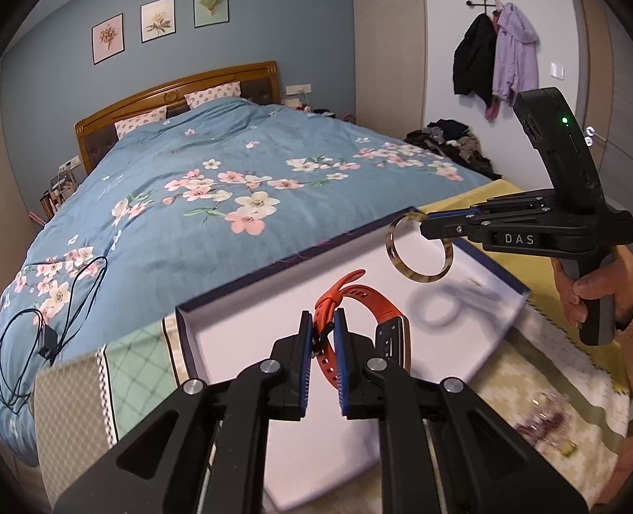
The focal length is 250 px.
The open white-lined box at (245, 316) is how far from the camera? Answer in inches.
9.0 inches
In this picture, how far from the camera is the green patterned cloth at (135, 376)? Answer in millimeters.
171 millimeters
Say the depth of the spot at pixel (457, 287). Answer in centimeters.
24.3 centimeters
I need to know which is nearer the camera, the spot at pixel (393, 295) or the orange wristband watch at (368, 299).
the orange wristband watch at (368, 299)
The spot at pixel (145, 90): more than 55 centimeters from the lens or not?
yes
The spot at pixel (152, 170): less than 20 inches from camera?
no
